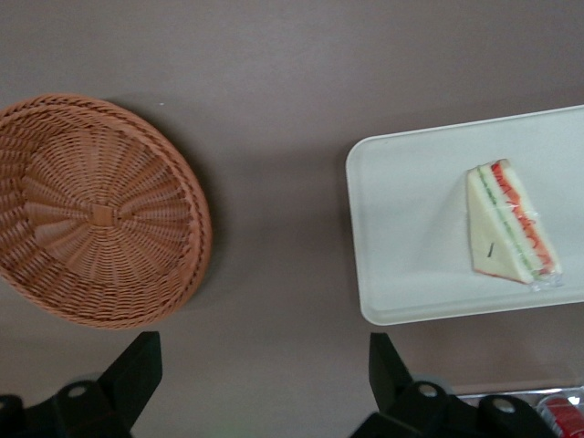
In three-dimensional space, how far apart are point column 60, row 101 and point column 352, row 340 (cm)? Close to 48 centimeters.
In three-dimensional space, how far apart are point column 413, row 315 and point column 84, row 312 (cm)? Close to 45 centimeters.
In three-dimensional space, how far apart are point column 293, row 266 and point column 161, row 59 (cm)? Close to 30 centimeters.
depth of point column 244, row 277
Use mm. Estimated at 496 millimeters.
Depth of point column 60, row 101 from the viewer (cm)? It's about 37 centimeters away.
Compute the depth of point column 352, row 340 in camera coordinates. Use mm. Maybe 527 millimeters.
